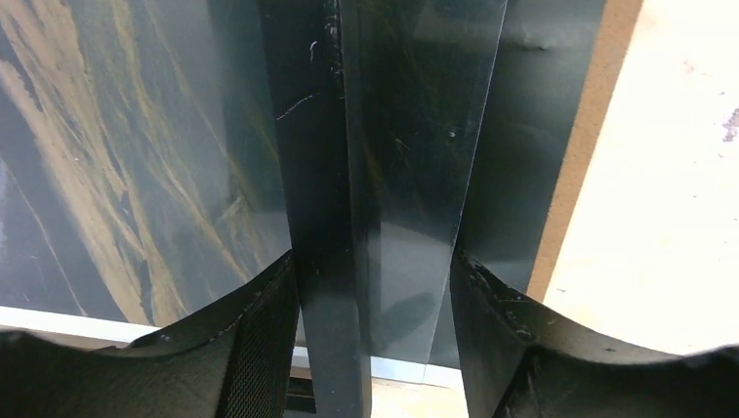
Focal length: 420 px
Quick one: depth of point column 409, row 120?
roughly 12.8 centimeters

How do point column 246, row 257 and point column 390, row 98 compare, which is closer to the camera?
point column 390, row 98

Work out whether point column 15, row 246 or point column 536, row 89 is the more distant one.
point column 15, row 246

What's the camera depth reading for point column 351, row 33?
roughly 10.8 centimeters

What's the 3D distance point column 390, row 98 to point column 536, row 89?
roughly 4.3 centimeters

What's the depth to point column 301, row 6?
roughly 9.5 centimeters

